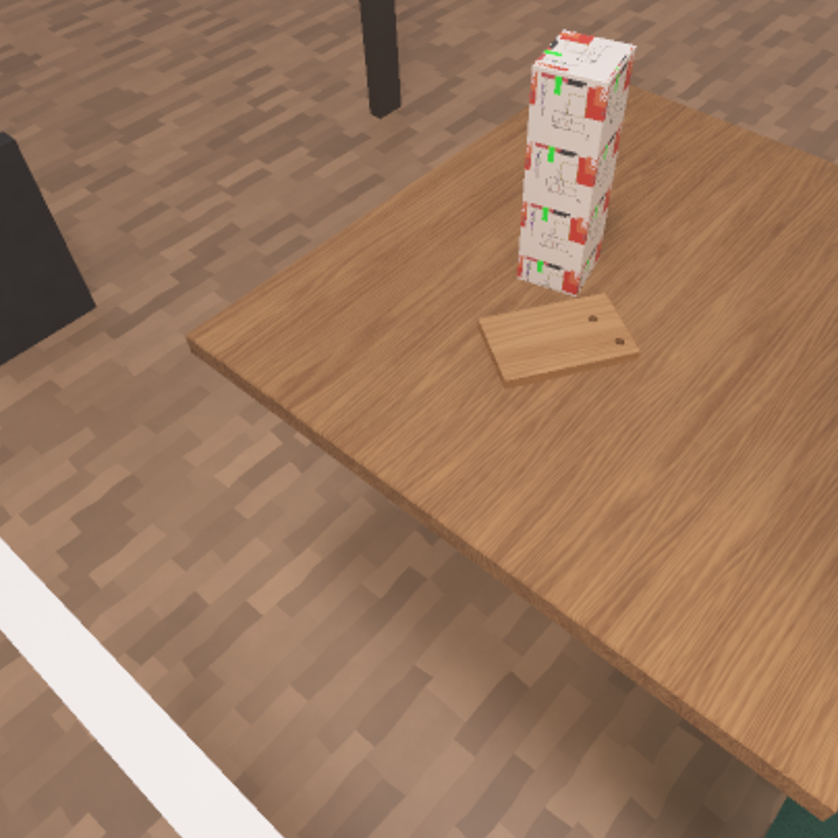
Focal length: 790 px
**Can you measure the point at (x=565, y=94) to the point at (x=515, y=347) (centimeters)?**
24.0 centimeters

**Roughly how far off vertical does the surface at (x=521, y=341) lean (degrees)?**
90 deg

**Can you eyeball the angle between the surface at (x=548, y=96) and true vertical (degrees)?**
0 deg

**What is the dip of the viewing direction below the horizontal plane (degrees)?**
51 deg

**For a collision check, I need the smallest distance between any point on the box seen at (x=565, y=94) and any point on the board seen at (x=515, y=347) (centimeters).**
1.5 centimeters

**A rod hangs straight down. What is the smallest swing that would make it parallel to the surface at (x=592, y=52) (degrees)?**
90 deg

